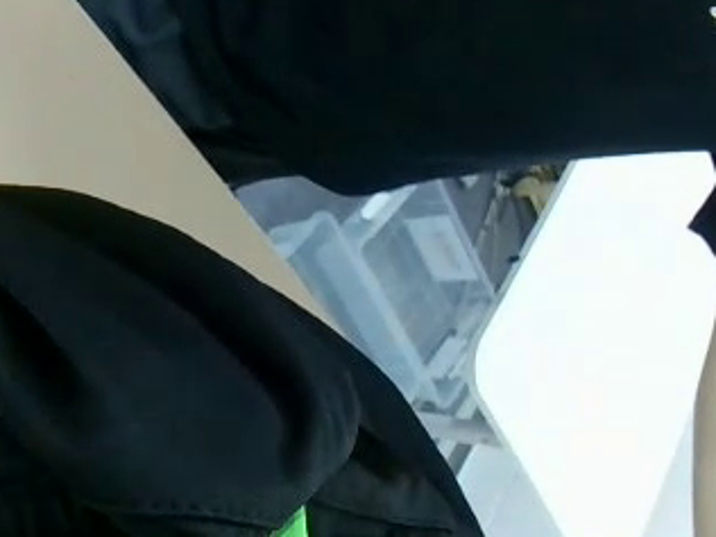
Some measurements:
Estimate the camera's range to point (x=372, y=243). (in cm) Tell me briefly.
In camera coordinates, point (x=372, y=243) has a depth of 197.4 centimetres.
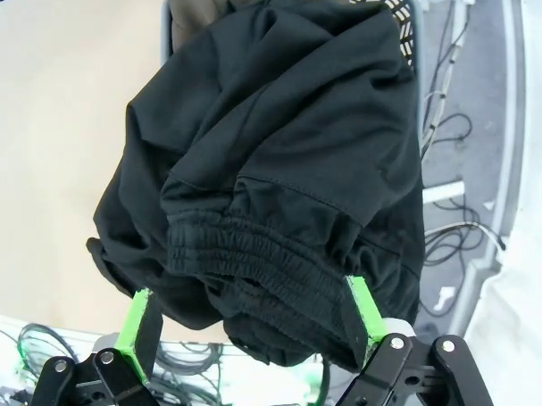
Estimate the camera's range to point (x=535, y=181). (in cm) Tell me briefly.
In camera coordinates, point (x=535, y=181) has a depth of 111.0 centimetres.
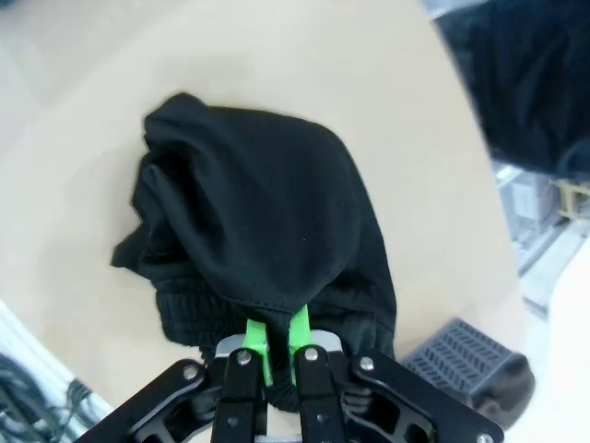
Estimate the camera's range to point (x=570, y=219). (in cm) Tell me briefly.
In camera coordinates, point (x=570, y=219) has a depth of 182.9 centimetres.
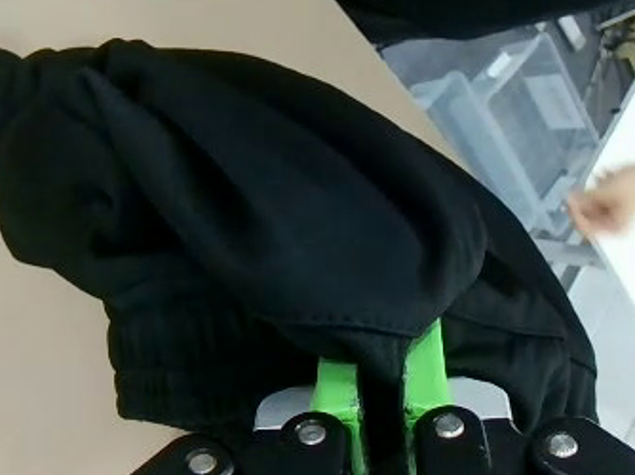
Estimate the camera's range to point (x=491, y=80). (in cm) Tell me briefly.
In camera coordinates, point (x=491, y=80) has a depth of 183.4 centimetres.
